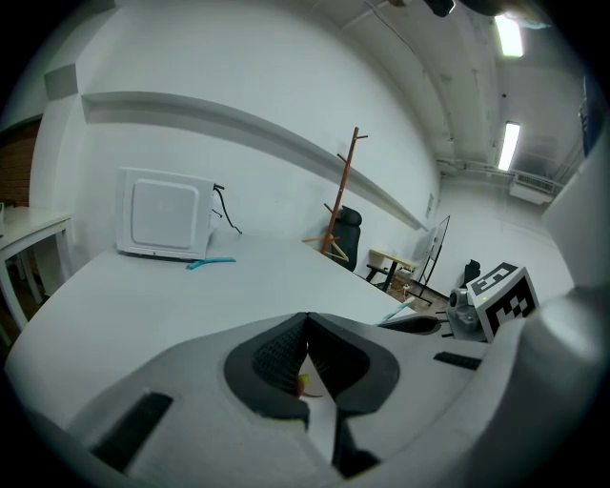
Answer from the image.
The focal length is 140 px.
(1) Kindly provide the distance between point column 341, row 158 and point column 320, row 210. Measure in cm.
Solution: 48.2 centimetres.
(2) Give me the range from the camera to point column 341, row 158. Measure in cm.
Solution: 94.9 centimetres.
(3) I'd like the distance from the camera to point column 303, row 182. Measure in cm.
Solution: 112.0 centimetres.
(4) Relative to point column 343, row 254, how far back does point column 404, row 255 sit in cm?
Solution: 158.8 centimetres.
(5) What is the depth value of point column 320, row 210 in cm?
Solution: 128.9 centimetres.
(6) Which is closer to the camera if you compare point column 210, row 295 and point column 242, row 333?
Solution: Point column 242, row 333.
